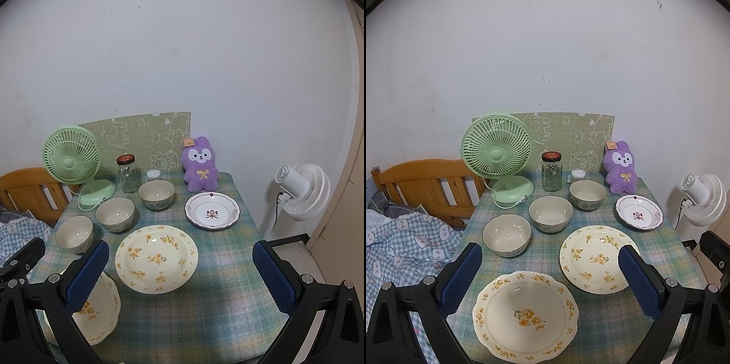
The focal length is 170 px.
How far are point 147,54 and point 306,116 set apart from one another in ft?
2.557

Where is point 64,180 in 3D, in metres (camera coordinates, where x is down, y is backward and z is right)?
(-0.013, -0.499, -0.404)

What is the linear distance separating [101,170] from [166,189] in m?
0.378

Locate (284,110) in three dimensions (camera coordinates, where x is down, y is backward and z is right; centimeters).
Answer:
(-33.5, -65.0, 47.0)

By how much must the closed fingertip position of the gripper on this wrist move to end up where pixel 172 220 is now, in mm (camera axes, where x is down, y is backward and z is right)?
(80, -410, -31)

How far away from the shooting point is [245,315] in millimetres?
270

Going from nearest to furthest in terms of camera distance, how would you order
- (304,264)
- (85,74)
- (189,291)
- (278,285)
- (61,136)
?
1. (278,285)
2. (189,291)
3. (61,136)
4. (85,74)
5. (304,264)

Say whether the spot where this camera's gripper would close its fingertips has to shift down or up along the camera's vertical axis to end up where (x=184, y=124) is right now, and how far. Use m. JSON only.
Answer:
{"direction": "up", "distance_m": 0.278}

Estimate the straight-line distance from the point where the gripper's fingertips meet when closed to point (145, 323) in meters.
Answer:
0.297

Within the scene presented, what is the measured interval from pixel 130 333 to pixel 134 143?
2.215 feet

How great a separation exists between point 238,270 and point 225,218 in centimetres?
18.6

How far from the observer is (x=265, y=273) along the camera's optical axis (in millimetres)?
84

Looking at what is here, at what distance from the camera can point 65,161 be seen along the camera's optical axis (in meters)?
0.457

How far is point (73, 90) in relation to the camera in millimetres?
549

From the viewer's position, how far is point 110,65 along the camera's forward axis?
0.520 m

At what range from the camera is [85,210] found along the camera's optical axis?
0.581 metres

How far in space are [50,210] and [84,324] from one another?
867 mm

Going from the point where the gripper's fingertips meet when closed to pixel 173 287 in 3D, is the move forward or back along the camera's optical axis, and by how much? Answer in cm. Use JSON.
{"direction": "forward", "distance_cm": 18.8}

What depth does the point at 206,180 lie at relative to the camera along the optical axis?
0.645 m

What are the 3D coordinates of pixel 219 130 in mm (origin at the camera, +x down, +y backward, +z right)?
(-218, -702, 158)

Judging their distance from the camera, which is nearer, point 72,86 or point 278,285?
point 278,285

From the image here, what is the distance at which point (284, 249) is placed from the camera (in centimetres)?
116.2

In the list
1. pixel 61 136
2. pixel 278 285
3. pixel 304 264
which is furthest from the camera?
pixel 304 264

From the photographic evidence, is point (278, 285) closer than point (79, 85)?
Yes

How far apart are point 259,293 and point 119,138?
738 mm

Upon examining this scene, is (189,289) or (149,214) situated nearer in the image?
(189,289)

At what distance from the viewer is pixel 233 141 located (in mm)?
729
